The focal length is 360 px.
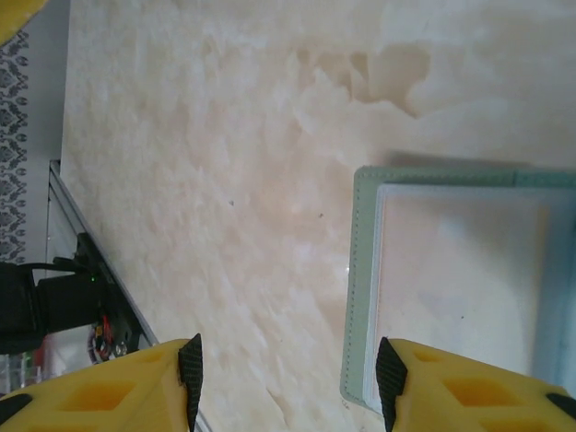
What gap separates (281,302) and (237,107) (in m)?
0.125

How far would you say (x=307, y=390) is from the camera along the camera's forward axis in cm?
20.1

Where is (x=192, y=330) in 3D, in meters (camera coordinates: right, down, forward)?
(-0.078, 0.093, 0.292)

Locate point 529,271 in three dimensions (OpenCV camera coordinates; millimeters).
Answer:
(74, 17, 110)

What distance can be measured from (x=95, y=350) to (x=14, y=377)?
0.354 meters

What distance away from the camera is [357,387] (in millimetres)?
156

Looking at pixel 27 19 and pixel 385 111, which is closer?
pixel 385 111

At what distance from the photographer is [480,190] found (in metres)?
0.120

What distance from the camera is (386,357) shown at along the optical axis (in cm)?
8.5

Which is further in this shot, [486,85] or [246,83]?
[246,83]

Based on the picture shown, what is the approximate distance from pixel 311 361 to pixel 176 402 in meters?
0.134

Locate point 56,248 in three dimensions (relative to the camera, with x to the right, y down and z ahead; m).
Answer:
(-0.395, 0.055, 0.612)

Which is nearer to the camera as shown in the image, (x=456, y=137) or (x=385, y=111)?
(x=456, y=137)

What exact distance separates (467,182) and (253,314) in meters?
0.154

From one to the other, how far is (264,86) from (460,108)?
4.53 inches

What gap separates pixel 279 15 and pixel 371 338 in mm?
174

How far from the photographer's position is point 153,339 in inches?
13.70

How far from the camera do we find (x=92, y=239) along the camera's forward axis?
1.537 feet

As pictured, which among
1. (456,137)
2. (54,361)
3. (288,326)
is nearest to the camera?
(456,137)

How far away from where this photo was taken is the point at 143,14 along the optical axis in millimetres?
323

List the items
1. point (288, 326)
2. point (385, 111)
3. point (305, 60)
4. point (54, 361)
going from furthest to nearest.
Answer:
point (54, 361)
point (288, 326)
point (305, 60)
point (385, 111)

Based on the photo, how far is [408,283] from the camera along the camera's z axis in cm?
13.9

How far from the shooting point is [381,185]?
0.145m
